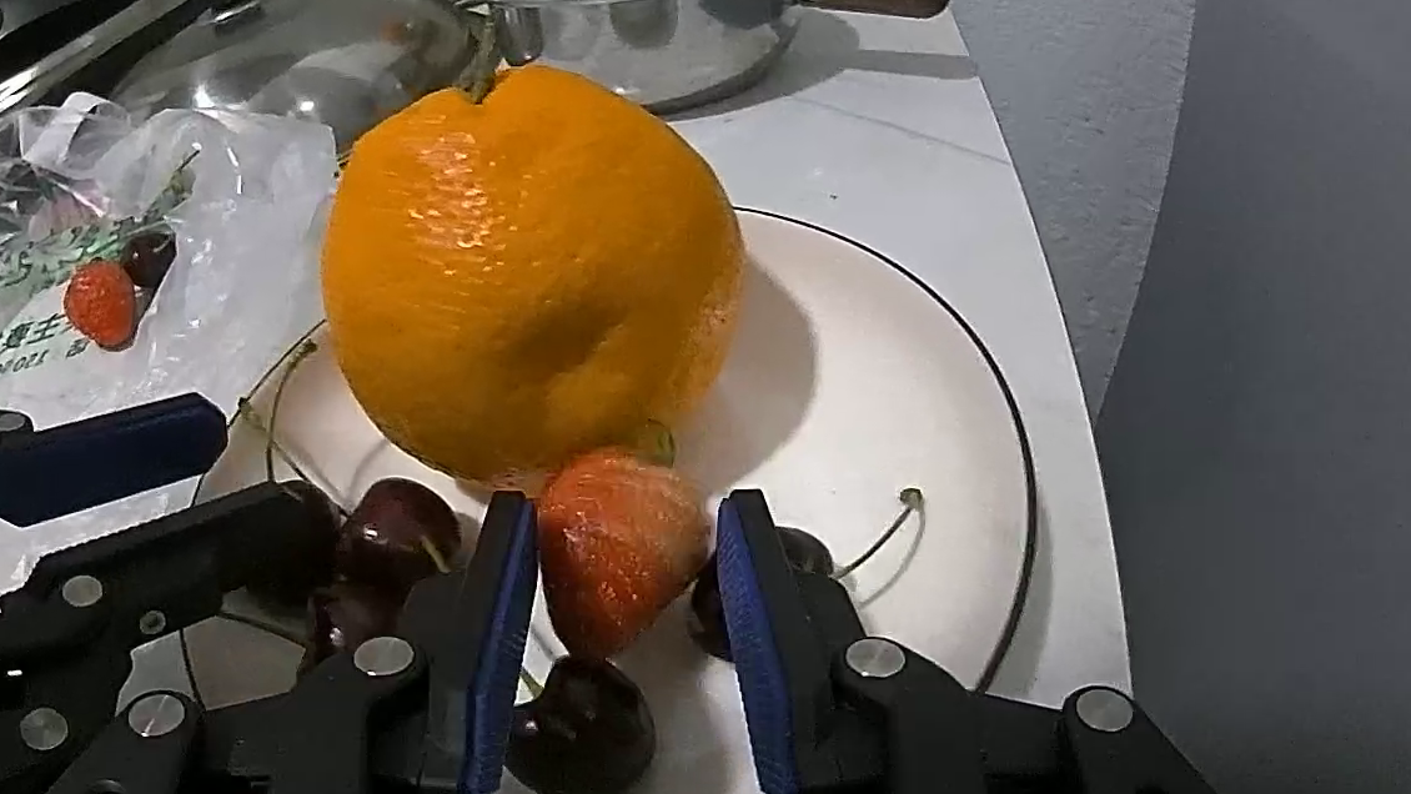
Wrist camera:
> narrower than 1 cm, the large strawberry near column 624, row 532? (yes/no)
no
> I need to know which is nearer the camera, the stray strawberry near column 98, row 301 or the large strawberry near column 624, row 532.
the large strawberry
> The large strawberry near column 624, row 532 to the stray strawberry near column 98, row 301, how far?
around 27.1 cm
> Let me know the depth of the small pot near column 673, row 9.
around 30.2 cm
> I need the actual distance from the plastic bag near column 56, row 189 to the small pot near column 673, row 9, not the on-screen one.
around 33.4 cm
